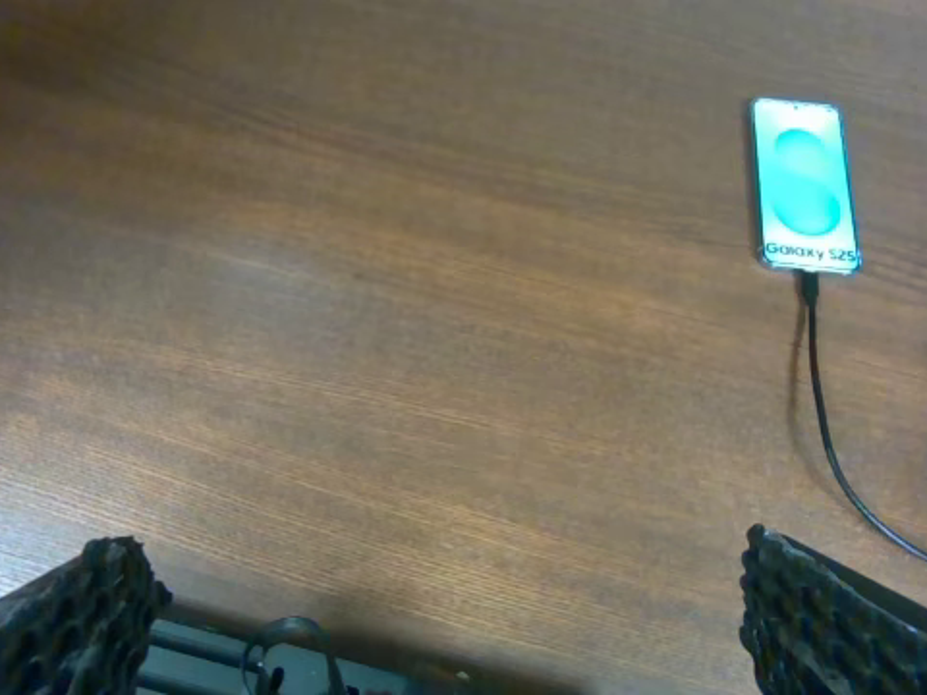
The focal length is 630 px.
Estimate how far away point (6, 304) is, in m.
0.41
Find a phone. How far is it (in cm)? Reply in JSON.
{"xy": [808, 228], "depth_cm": 45.3}
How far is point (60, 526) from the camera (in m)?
0.37
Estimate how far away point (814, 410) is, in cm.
41.4
